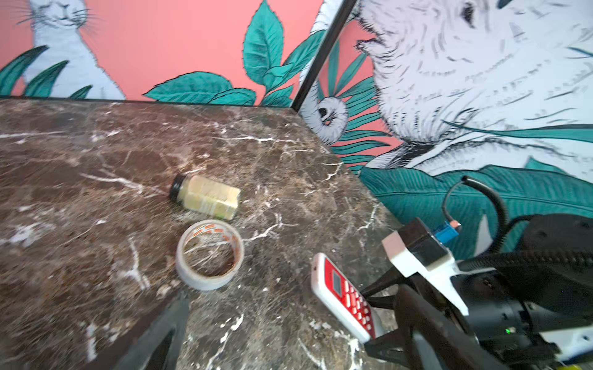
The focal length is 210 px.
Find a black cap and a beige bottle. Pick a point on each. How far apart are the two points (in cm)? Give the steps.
Black cap: at (180, 178), depth ≈ 32.9 cm
Beige bottle: at (204, 195), depth ≈ 32.9 cm
Offset across the image ≈ 4.7 cm
Depth offset = 32.9 - 32.9 = 0.0 cm
Straight-line distance = √(offset across the image² + depth offset²) = √(4.7² + 0.0²) = 4.7 cm
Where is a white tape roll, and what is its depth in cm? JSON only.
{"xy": [208, 226], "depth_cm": 32.6}
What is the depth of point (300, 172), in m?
0.572
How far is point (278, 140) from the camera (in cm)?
62.5
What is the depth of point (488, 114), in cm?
52.0
